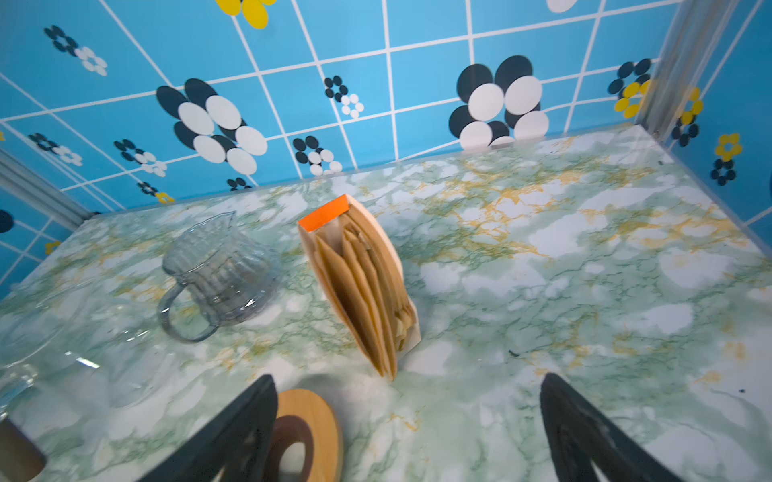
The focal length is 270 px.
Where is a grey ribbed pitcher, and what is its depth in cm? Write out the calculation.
Location: (215, 262)
Edges: (190, 228), (234, 324)
Size in the image = sqrt((234 - 190)^2 + (324 - 228)^2) = 106 px
True size ≈ 12.2 cm
Distance from the camera = focal length * true size / size in the image = 270 * 12.2 / 106 = 31.1 cm
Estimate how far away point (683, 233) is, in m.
0.284
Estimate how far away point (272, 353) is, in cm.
30.1
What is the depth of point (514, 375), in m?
0.237
